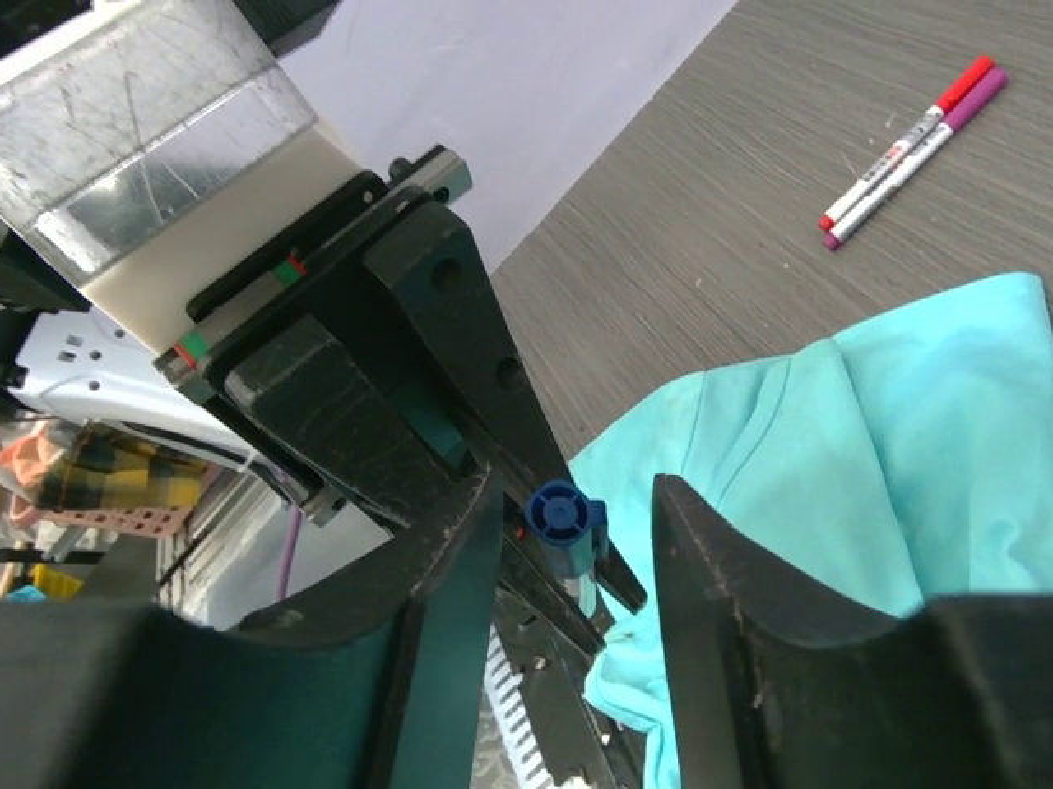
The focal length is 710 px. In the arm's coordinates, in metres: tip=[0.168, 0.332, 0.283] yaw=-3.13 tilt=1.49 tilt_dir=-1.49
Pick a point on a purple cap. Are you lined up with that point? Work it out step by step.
Purple cap: at (994, 78)
Where the gripper would land, going straight down: (933, 696)
Gap right in the picture ≈ 0.131 m
Gap up in the picture ≈ 0.332 m
Picture right, in the arm's axes = (cos(yaw), sin(yaw)) = (cos(-3.13), sin(-3.13)) = (-1.000, -0.012)
Picture up, in the arm's axes = (-sin(yaw), cos(yaw)) = (0.012, -1.000)
Move = gap right × picture right + gap up × picture up = 0.131 × (-1.000, -0.012) + 0.332 × (0.012, -1.000) = (-0.127, -0.334) m
Target = tip + move = (0.168, 0.332) + (-0.127, -0.334) = (0.041, -0.002) m
Length of the move = √((-0.127)² + (-0.334)²) = 0.357 m
Lined up (within 0.02 m)? 0.357 ≥ 0.02, so no
